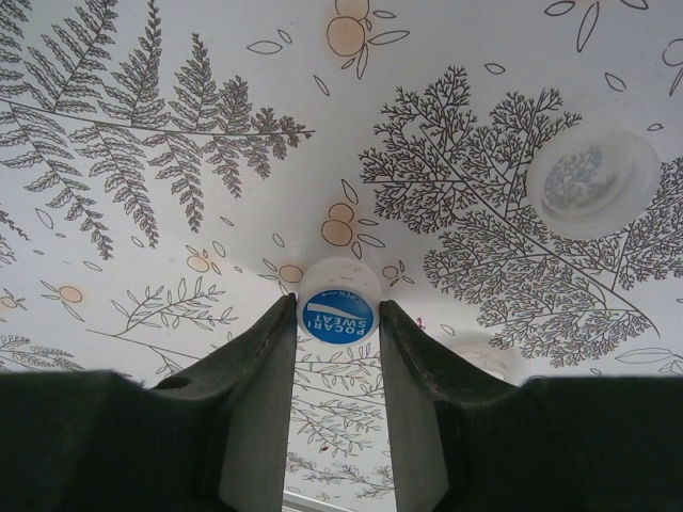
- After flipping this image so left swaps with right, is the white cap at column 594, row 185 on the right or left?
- left
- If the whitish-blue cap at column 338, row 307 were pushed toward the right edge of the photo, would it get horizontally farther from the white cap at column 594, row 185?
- no
